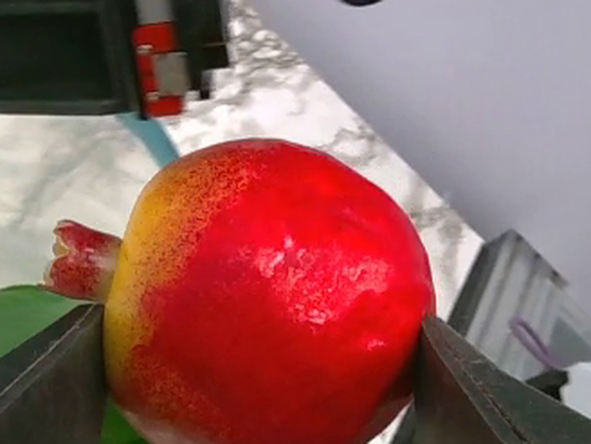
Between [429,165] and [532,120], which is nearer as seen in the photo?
[532,120]

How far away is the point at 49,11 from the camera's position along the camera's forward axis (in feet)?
0.519

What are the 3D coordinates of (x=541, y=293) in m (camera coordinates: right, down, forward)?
(0.267, 0.077, 0.765)

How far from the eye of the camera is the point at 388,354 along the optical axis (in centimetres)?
12.7

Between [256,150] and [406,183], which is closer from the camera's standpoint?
[256,150]

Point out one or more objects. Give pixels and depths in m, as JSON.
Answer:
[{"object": "glossy red-and-yellow toy fruit", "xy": [265, 302], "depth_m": 0.120}]

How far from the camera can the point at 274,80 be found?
69.4cm

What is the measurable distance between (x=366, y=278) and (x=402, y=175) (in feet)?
2.031

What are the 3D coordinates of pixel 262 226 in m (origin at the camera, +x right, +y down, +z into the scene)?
(-0.006, 0.001, 0.124)

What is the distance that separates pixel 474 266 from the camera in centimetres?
73.0

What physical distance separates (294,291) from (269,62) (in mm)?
607

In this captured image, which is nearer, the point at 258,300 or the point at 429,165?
the point at 258,300

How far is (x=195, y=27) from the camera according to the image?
14.3cm

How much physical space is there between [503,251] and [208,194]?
0.681m

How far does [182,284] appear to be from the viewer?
0.400ft

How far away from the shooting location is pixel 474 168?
2.490 feet

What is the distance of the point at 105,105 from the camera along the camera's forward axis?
162 mm

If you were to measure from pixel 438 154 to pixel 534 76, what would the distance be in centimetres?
13.3
